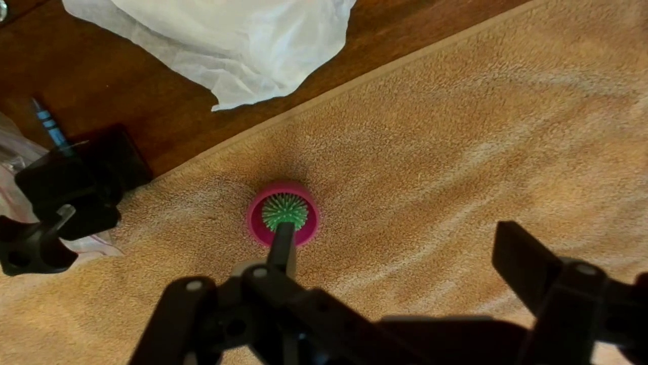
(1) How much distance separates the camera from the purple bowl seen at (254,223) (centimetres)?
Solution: ~30.4 cm.
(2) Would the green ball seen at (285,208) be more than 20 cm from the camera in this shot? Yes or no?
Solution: Yes.
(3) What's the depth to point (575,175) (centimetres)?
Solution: ~34.2 cm.
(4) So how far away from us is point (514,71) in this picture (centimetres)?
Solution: ~29.4 cm.
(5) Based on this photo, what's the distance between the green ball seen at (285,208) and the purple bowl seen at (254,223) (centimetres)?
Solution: ~2.9 cm.
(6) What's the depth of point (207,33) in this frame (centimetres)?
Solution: ~23.5 cm.
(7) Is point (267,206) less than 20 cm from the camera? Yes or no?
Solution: No.
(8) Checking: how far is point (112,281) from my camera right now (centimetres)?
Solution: ~36.0 cm.
